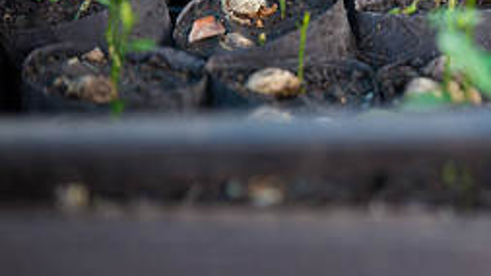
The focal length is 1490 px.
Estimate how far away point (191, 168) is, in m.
0.422
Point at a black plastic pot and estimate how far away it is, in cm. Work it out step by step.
Position in the image: (136, 84)
Edge pixels: (22, 78), (204, 82)
Size in the image = √((204 − 22)² + (82 − 78)²) = 182 px
Real size ≈ 7.1 cm
Distance = focal length × real size / size in the image = 1490 × 7.1 / 182 = 58.1 cm
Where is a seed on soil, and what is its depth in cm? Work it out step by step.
Position in the image: (86, 88)
Edge pixels: (55, 84), (113, 90)
Size in the image = √((113 − 55)² + (90 − 84)²) = 58 px
Real size ≈ 2.2 cm
Distance = focal length × real size / size in the image = 1490 × 2.2 / 58 = 56.5 cm
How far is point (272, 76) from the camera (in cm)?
57.7
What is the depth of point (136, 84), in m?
0.576
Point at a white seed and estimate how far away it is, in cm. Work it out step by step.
Position in the image: (274, 82)
Edge pixels: (247, 80), (301, 84)
Size in the image = √((301 − 247)² + (84 − 80)²) = 54 px
Real size ≈ 2.1 cm
Distance = focal length × real size / size in the image = 1490 × 2.1 / 54 = 57.9 cm
